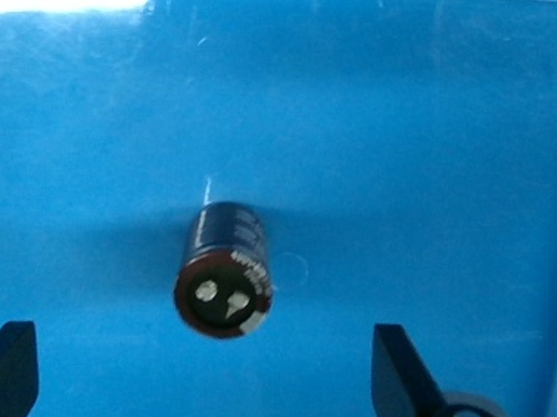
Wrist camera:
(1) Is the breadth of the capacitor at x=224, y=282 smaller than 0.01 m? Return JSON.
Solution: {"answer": false}
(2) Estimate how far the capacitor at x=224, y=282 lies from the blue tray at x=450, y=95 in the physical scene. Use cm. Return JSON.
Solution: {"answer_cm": 10.5}
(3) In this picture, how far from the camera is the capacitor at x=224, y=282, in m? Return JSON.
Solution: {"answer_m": 0.173}
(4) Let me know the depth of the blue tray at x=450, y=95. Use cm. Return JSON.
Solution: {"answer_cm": 20.6}
